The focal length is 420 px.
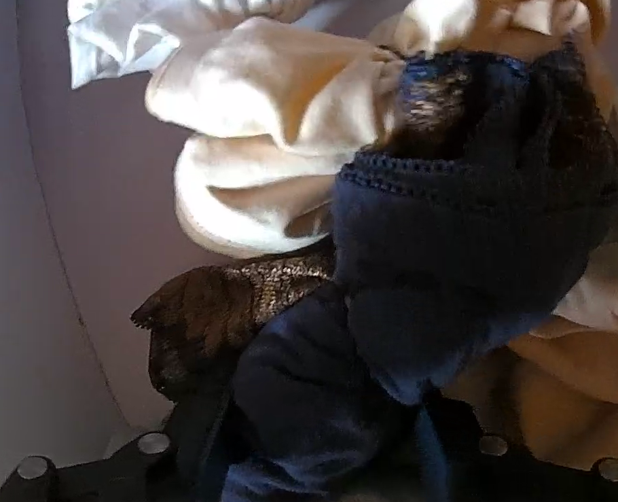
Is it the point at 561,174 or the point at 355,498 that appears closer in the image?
the point at 561,174

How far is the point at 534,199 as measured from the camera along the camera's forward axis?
7.1 cm

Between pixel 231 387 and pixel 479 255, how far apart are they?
0.06 meters

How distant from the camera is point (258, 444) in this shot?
0.09 m

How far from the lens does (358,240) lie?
0.281 feet

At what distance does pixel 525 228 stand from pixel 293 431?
65 millimetres

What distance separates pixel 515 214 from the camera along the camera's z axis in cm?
7.2

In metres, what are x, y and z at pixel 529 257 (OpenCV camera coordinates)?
(0.043, 0.001, 0.074)

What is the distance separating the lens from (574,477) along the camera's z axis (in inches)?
2.40

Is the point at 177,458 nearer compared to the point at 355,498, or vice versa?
the point at 177,458

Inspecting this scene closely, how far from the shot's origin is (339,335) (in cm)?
8.8

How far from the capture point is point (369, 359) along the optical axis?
0.282 feet

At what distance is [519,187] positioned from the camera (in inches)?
2.78

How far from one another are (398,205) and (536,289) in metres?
0.03

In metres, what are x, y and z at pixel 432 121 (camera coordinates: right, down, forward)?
(0.025, -0.027, 0.080)

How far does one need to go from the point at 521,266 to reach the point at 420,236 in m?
0.02

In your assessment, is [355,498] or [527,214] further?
[355,498]
